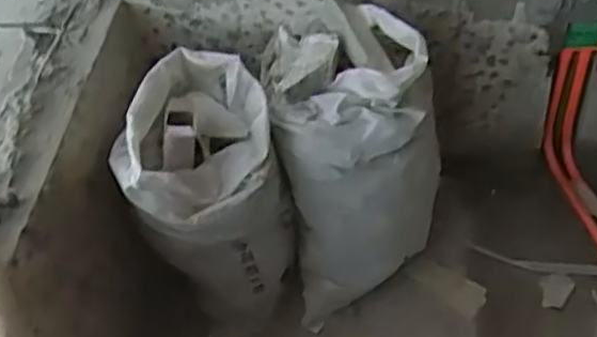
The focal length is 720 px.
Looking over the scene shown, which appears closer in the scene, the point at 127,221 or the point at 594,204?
the point at 127,221

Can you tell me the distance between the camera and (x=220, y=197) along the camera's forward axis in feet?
3.983

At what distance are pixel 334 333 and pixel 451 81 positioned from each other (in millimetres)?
560

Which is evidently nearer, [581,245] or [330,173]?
[330,173]

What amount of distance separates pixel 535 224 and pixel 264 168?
0.648m

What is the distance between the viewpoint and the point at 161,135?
1.253 meters

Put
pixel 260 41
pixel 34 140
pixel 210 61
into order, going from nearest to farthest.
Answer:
pixel 34 140 < pixel 210 61 < pixel 260 41

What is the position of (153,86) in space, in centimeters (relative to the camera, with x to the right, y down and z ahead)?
(-25.8, -14.6, 127.9)

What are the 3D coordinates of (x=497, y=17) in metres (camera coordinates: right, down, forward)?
(0.367, -0.278, 1.330)

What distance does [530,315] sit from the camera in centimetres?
141.0

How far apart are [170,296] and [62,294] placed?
28.9 centimetres

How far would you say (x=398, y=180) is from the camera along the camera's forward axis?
4.247ft

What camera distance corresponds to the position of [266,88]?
1317 millimetres

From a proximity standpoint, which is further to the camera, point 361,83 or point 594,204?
point 594,204

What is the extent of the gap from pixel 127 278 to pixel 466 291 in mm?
667

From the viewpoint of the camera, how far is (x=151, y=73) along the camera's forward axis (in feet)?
4.224

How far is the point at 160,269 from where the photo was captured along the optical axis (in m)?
1.411

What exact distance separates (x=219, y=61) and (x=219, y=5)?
133 millimetres

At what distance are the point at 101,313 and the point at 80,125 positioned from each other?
353 millimetres

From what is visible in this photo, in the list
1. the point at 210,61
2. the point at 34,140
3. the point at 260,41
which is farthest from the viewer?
the point at 260,41

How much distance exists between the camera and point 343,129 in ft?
4.069

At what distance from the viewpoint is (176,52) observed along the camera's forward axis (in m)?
1.324

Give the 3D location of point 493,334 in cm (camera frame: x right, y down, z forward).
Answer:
(37.8, 32.0, 140.0)
